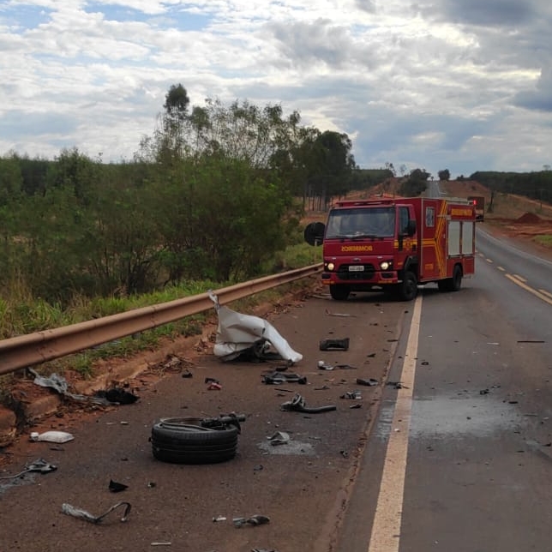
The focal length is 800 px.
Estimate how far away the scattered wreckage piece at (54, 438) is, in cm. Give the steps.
Endpoints: (29, 434), (73, 438)
Actual size ≈ 35.3 cm
Apparent size = √((73 - 29)² + (438 - 434)²) = 44 px
Distance = focal length × actual size / apparent size = 800 × 35.3 / 44 = 641.8 cm
